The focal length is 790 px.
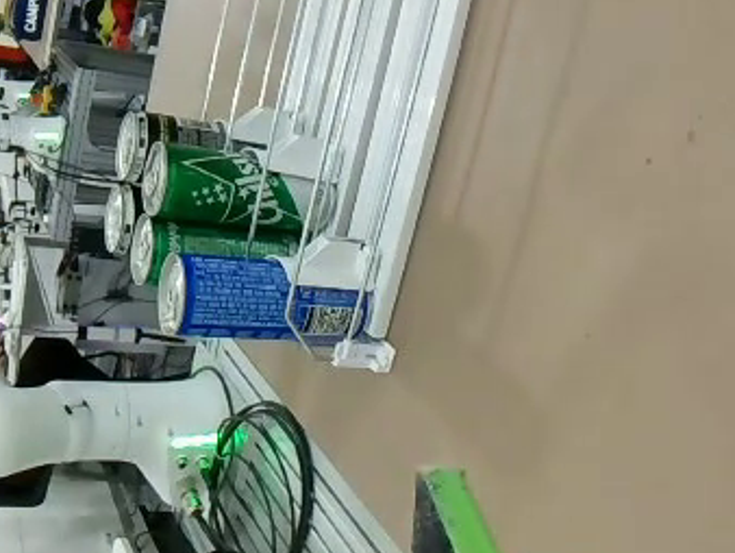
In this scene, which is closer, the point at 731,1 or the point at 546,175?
the point at 731,1

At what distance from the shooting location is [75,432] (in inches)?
37.93

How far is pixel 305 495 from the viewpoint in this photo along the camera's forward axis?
887 mm

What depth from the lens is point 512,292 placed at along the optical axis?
428 mm

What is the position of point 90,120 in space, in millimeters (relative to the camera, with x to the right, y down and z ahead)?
(-909, -522, 2474)

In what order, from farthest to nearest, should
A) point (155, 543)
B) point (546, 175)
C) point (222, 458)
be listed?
point (155, 543)
point (222, 458)
point (546, 175)

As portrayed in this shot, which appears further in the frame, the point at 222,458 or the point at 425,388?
the point at 222,458

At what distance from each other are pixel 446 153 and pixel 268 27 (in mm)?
329

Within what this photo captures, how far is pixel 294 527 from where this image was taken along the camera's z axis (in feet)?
2.93

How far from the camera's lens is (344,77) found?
590 mm

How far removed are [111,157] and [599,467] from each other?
2506mm

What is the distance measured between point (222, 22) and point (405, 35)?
38.1 centimetres

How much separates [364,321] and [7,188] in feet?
10.99

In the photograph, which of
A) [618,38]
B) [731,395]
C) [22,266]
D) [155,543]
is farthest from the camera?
[22,266]

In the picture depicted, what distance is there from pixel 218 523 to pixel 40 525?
9.338 ft

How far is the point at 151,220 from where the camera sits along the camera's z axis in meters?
0.53

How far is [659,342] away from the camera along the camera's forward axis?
34.1 centimetres

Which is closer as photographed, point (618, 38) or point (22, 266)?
point (618, 38)

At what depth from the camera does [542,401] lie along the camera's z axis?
401mm

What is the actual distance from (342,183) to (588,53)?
0.23 metres

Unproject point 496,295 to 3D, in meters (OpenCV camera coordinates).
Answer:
(0.073, 0.010, 0.439)

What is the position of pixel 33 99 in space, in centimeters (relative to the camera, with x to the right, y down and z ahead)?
(-121.5, -66.4, 268.1)

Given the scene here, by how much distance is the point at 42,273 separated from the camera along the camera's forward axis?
3363 mm
